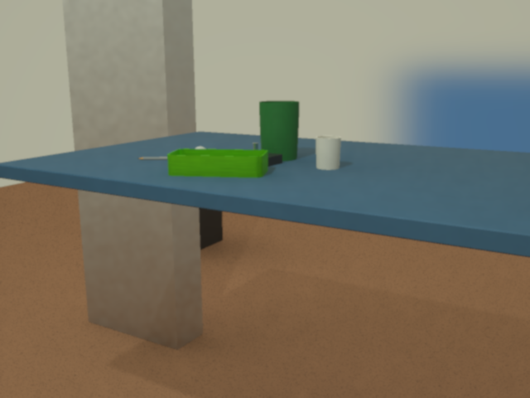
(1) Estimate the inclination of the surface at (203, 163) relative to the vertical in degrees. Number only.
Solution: 0
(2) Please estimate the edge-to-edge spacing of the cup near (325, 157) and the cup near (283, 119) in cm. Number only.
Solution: 8.9
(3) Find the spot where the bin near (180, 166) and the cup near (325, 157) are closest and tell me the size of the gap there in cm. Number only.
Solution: 10.1
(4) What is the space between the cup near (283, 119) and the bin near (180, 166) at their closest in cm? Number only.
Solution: 10.3
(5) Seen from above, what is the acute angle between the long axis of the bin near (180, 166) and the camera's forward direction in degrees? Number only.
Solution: 81
